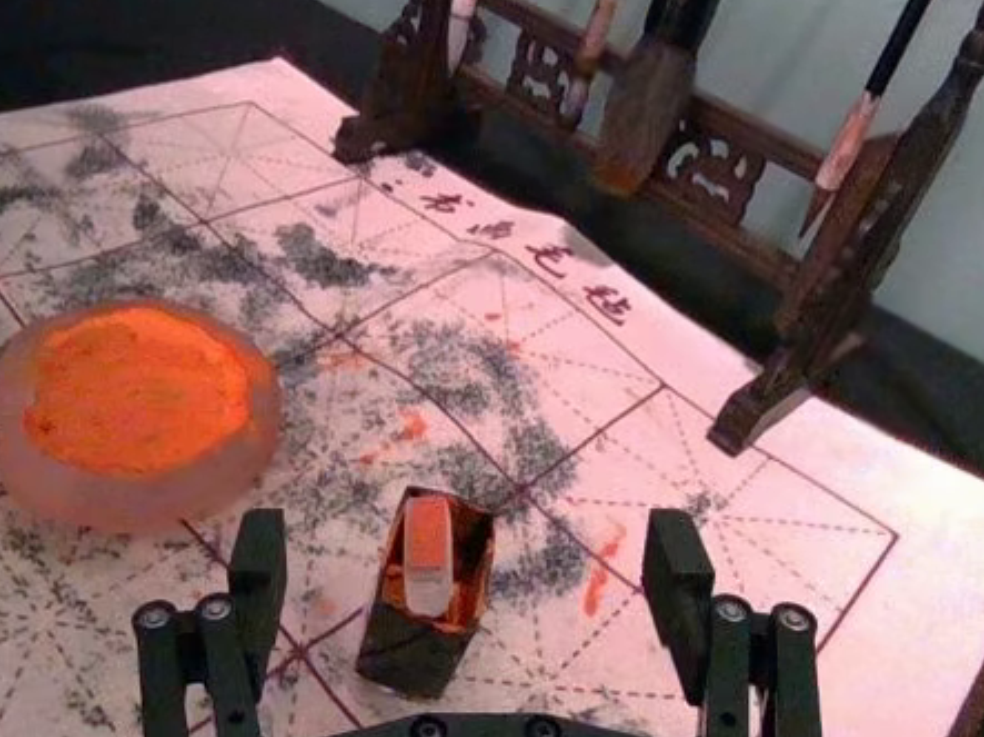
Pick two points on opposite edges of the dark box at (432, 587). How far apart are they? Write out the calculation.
Physical size ≈ 5.4 cm
Opposite edges: (402, 693), (458, 497)
Size in pixels = √((458 - 402)² + (693 - 497)²) = 204 px
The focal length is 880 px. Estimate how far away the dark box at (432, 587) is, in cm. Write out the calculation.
Depth = focal length × physical size / size in pixels = 880 × 5.4 / 204 = 23.3 cm
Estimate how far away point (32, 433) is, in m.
0.27
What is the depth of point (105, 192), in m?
0.41
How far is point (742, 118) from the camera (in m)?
0.35
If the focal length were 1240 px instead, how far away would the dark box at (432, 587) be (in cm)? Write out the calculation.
Depth = focal length × physical size / size in pixels = 1240 × 5.4 / 204 = 32.8 cm
